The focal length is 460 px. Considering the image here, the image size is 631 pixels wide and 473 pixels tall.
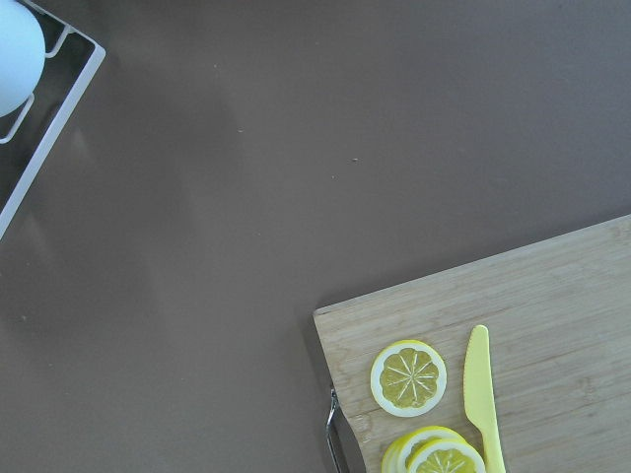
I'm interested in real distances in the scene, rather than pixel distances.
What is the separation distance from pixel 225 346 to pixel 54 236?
0.157 meters

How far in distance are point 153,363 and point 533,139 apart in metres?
0.345

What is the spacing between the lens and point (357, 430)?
13.70 inches

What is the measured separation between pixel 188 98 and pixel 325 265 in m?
0.166

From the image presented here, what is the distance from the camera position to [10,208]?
34.9 cm

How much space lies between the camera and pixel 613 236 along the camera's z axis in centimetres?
34.6

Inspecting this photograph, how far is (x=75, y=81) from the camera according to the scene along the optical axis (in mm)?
343

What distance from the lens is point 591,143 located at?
14.06 inches

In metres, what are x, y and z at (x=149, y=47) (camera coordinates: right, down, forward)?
(-0.127, -0.146, 0.348)

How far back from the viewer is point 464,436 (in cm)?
35.0

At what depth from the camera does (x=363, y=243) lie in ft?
1.176

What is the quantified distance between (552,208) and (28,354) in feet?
1.400

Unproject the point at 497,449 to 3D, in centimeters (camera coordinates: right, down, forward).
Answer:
(13.7, 15.9, 34.4)

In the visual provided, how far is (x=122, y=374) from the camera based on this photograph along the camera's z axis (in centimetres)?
36.1

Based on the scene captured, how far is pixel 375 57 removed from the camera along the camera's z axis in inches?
13.82

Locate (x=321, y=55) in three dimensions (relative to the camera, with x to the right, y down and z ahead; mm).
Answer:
(5, -140, 350)

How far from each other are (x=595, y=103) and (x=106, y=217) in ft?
1.275

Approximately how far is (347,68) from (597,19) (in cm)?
19.8
